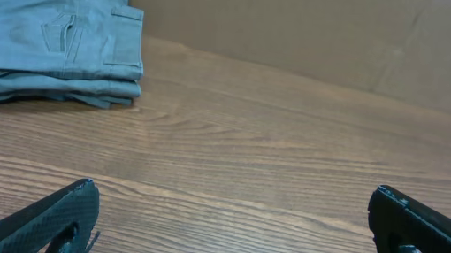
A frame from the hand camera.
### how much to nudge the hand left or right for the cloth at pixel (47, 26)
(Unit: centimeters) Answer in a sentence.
Relative to the jaws, the side-to-side position of the cloth is 25.5cm left.

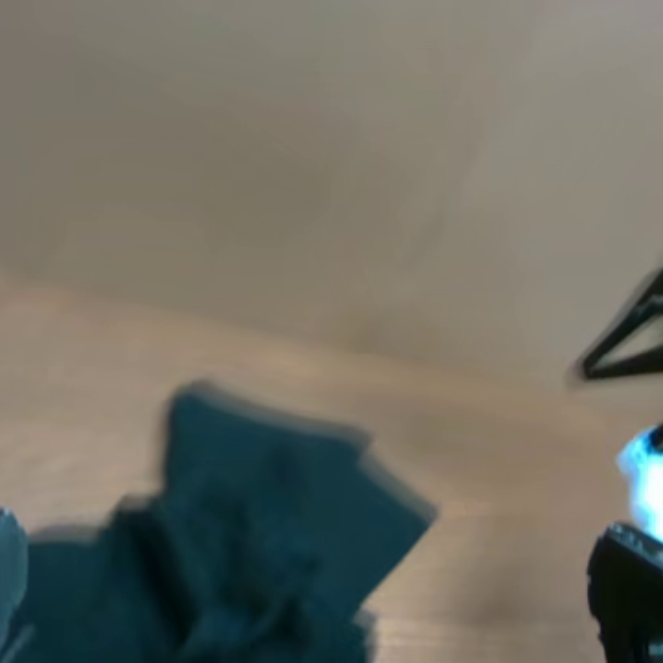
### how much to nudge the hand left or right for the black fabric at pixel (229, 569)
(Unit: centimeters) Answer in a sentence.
Relative to the jaws, the side-to-side position of the black fabric at pixel (229, 569) is 4.5cm left.

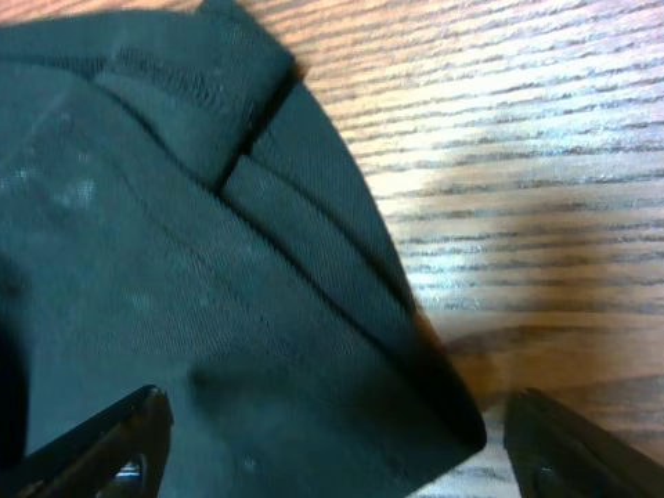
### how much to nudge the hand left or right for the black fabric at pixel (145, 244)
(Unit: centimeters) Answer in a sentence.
Relative to the jaws, the side-to-side position of the black fabric is 5.1cm left.

